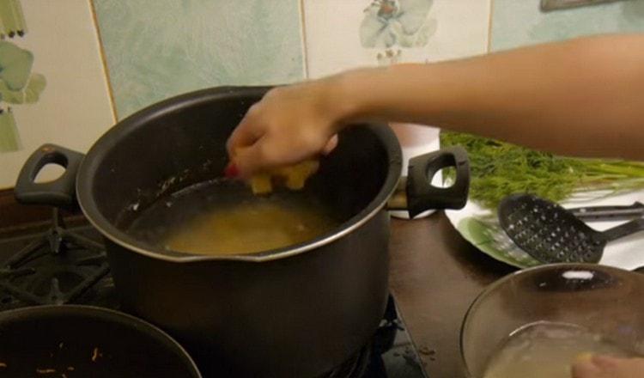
The depth of the pot handle at pixel column 432, row 192 is 907 mm.
The spot at pixel column 167, row 161 appears at a camera distance of 1011 mm.
Judging by eye, the spot at pixel column 534, row 100 is 801 mm from the camera.
Taking depth into account, the spot at pixel column 167, row 161 and the pot handle at pixel column 432, row 192 are 239 mm apart.
The z-distance from the camera to the spot at pixel column 501, row 160 is 1131 mm.
